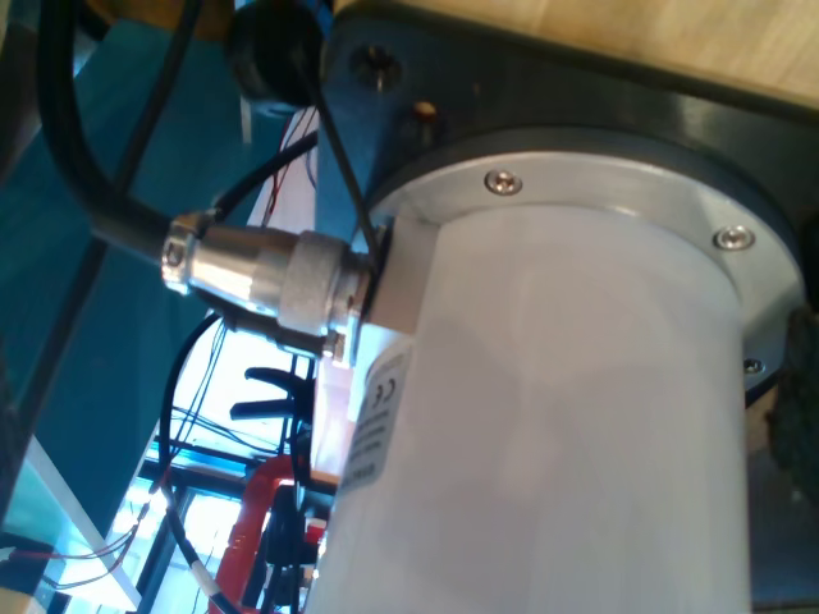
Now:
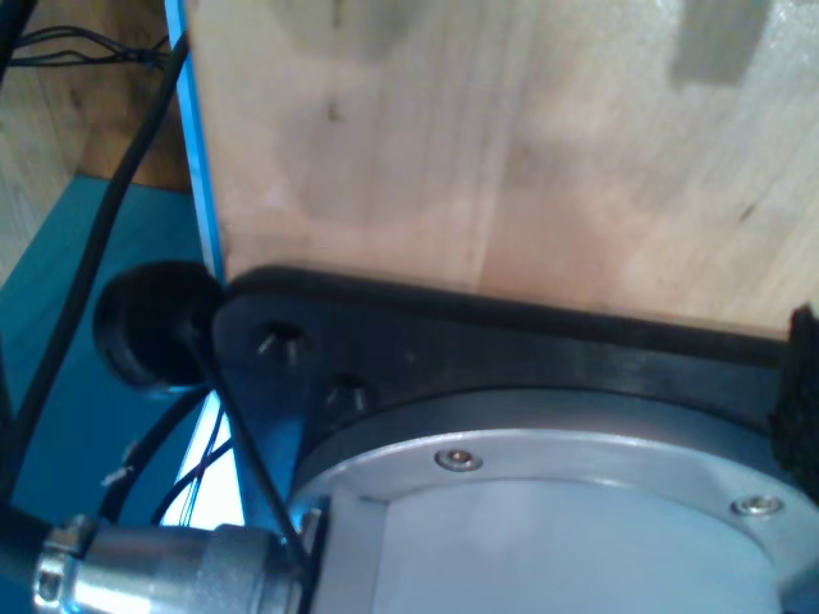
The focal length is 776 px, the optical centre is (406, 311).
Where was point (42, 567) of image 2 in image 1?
[170, 240]
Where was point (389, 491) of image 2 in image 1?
[443, 214]
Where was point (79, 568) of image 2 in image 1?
[197, 247]
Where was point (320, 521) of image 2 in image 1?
[386, 234]
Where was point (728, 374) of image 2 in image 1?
[727, 118]
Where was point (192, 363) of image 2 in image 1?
[299, 84]
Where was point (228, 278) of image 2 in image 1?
[336, 9]
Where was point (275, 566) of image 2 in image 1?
[348, 263]
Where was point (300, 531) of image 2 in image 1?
[367, 243]
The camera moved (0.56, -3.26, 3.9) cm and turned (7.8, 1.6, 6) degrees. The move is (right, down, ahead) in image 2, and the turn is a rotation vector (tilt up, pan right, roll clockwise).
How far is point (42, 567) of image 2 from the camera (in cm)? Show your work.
Match in image 1: (170, 240)
Lens distortion: small
Without the rotation = (170, 240) rotated by (-7.8, -1.6, -6) degrees = (146, 372)
Disparity in y = 372 - 567 = -195 px
Pixels from centre = 372 - 311 = 61 px
Depth = (focal length * move down - pixels from centre * move ahead) / disparity = (776 * (-3.26) - 61 * 3.9) / (-195) = (-2529.76 - 237.9) / (-195) = -2767.66 / (-195) = 14.2 cm
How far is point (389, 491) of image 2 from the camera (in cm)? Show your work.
Match in image 1: (443, 214)
Lens distortion: small
Without the rotation = (443, 214) rotated by (-7.8, -1.6, -6) degrees = (416, 318)
Disparity in y = 318 - 491 = -173 px
Pixels from centre = 318 - 311 = 7 px
Depth = (focal length * move down - pixels from centre * move ahead) / disparity = (776 * (-3.26) - 7 * 3.9) / (-173) = (-2529.76 - 27.3) / (-173) = -2557.06 / (-173) = 14.8 cm
